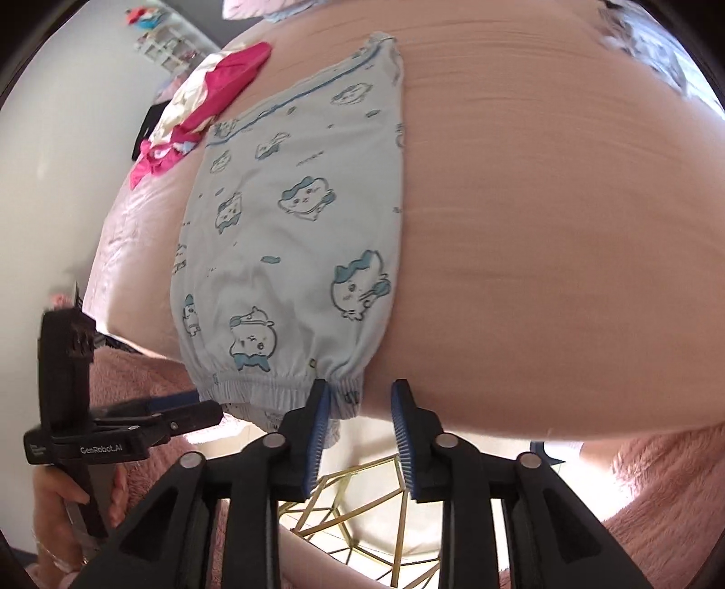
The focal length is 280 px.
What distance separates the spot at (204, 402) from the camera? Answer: I'd say 0.154 m.
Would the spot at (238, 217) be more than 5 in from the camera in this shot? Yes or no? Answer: Yes.
